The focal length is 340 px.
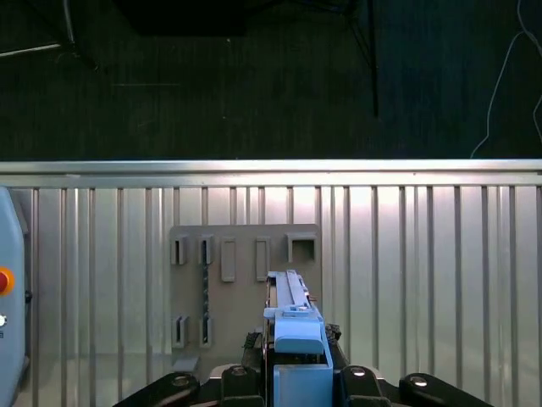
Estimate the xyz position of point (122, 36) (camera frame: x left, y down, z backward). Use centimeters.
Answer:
(56.5, -65.9, -127.2)

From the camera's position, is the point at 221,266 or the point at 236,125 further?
the point at 236,125

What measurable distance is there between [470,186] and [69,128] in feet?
4.415

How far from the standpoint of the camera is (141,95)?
1273 mm

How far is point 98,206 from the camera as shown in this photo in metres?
0.464

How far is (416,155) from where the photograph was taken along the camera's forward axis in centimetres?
130.2

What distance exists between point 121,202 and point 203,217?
0.118m

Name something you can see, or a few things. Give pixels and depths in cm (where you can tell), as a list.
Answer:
- fixture plate (246, 281): 45.7 cm
- disk (292, 309): 15.4 cm
- red button (4, 281)

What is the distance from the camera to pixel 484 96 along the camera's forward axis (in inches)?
51.77

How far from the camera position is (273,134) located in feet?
4.213

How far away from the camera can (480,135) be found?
4.307 ft

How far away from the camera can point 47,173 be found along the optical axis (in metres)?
0.468

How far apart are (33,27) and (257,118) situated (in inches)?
36.43

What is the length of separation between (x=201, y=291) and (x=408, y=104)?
1.174 meters

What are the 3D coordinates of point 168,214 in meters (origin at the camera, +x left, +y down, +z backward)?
(0.141, 0.009, -0.465)

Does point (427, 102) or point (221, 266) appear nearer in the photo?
point (221, 266)

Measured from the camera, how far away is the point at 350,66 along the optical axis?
1.292 m
